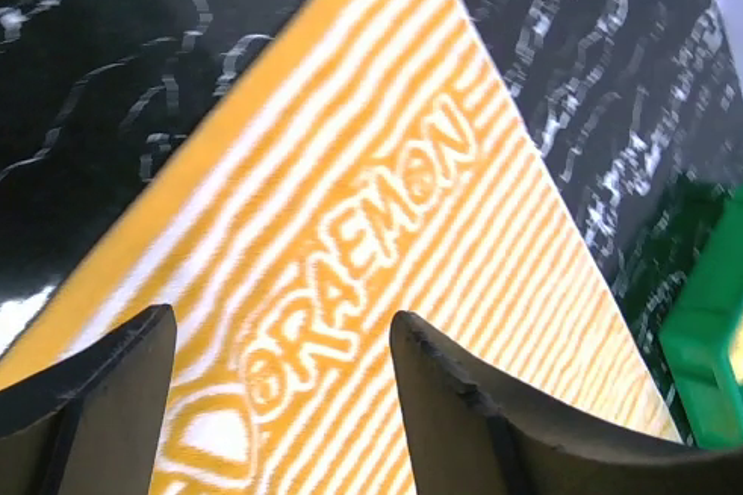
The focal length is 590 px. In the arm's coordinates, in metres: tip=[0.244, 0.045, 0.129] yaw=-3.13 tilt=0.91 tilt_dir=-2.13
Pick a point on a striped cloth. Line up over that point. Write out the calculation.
Striped cloth: at (366, 180)
Spot straight below the gripper: (117, 252)
Offset right in the picture ≈ 0.138 m
Offset up in the picture ≈ 0.029 m
Picture right, in the arm's axes = (cos(yaw), sin(yaw)) = (cos(-3.13), sin(-3.13)) = (-1.000, -0.012)
Picture up, in the arm's axes = (-sin(yaw), cos(yaw)) = (0.012, -1.000)
Move = offset right × picture right + offset up × picture up = 0.138 × (-1.000, -0.012) + 0.029 × (0.012, -1.000) = (-0.138, -0.031) m
Goal = tip + move = (0.244, 0.045) + (-0.138, -0.031) = (0.106, 0.014) m
Length of the move = √((-0.138)² + (-0.031)²) = 0.141 m
Already lined up (within 0.02 m)? 0.141 ≥ 0.02, so no
